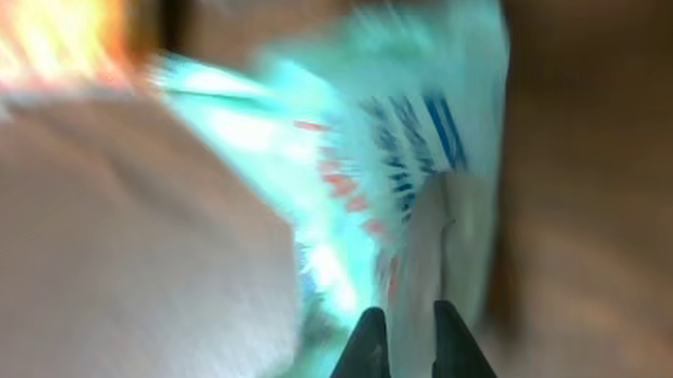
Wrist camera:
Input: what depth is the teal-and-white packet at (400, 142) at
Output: 15.2 centimeters
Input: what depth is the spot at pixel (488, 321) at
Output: 16.8 centimeters
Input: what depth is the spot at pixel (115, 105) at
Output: 18.6 centimeters
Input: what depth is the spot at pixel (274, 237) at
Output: 17.9 centimeters
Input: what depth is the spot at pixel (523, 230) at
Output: 16.4 centimeters
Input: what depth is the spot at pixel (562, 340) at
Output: 16.4 centimeters
